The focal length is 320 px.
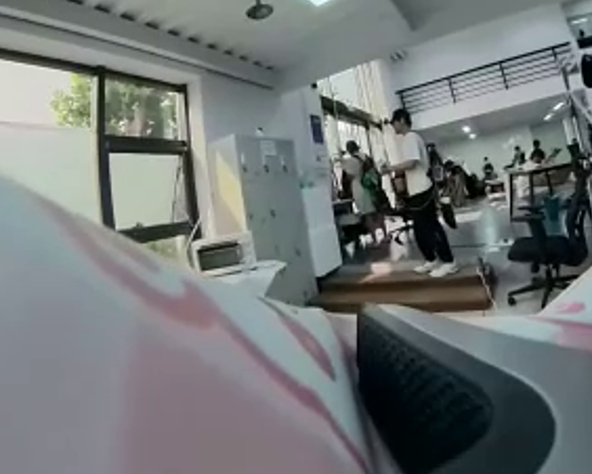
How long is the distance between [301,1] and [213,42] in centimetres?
105.9

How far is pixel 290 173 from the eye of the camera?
3332mm

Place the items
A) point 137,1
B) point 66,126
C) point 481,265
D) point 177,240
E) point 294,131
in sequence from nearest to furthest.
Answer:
point 137,1, point 66,126, point 481,265, point 177,240, point 294,131

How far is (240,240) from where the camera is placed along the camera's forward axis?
227.7 centimetres

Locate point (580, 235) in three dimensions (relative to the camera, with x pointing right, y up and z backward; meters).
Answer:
(2.075, -0.109, -1.845)

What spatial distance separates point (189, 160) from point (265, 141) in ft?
2.65

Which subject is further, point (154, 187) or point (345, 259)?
point (345, 259)

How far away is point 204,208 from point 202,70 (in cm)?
143.2

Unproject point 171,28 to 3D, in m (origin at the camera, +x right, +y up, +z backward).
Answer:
(-1.201, 1.822, -2.404)

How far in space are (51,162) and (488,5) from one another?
4.14 meters

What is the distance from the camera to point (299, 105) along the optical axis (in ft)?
13.96

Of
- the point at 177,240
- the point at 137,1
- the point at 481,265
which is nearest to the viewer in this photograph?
the point at 137,1

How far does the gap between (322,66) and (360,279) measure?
8.117 ft

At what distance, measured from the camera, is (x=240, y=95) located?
3377mm

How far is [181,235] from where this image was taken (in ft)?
10.48

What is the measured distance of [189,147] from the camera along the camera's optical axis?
10.250 ft

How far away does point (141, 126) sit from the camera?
279.0cm

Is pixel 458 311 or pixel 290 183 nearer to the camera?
pixel 458 311

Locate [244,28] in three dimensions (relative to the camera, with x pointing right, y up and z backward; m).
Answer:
(-0.547, 1.958, -2.596)

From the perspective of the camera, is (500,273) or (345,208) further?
(345,208)

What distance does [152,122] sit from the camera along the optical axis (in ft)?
9.44

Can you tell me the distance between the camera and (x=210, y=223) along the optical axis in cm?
309.7

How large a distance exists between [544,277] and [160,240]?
3.40 m
